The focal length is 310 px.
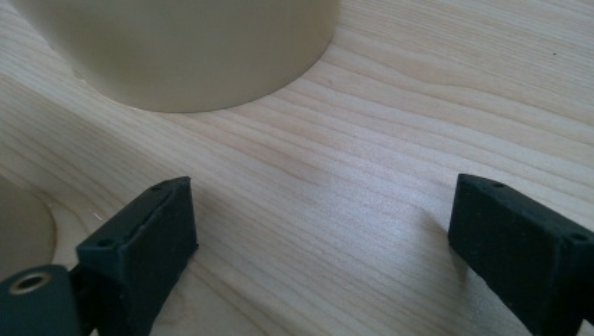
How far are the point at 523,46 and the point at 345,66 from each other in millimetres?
85

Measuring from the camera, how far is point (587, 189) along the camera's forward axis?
0.353ft

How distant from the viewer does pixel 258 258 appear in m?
0.097

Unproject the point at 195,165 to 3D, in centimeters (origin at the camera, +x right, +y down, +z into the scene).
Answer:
(-3.7, -0.1, 11.3)

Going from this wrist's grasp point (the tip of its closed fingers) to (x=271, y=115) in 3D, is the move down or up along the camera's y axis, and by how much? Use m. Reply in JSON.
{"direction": "up", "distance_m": 0.028}

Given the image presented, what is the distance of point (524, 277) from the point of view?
6.3cm

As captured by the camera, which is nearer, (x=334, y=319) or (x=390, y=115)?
(x=334, y=319)

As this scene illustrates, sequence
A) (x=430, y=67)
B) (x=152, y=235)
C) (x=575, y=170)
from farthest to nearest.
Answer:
(x=430, y=67)
(x=575, y=170)
(x=152, y=235)

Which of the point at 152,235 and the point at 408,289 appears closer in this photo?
the point at 152,235

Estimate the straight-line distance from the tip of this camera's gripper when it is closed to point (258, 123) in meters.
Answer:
0.035

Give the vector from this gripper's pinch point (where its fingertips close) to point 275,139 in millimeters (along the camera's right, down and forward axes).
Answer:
(-17, -18, 6)

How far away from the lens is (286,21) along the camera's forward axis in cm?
10.2

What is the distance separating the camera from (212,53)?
9.8cm

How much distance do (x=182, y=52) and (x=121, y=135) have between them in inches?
1.85

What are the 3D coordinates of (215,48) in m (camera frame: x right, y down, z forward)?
(-0.026, -0.038, 0.097)

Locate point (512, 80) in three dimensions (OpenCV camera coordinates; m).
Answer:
(0.094, -0.038, 0.132)

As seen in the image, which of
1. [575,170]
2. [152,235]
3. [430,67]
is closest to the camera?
[152,235]

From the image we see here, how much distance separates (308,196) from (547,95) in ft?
0.366

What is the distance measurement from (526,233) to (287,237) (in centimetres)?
6.3

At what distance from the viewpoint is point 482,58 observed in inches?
5.44

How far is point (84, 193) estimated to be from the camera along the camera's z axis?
107 millimetres

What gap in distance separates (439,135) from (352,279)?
0.216 feet

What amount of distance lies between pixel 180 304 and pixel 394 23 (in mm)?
152

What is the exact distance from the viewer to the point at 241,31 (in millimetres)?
95

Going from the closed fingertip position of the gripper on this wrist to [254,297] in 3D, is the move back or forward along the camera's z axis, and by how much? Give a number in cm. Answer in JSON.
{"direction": "back", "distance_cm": 2.1}

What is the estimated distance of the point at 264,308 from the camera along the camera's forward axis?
90 mm

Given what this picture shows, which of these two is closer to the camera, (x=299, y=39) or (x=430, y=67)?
(x=299, y=39)
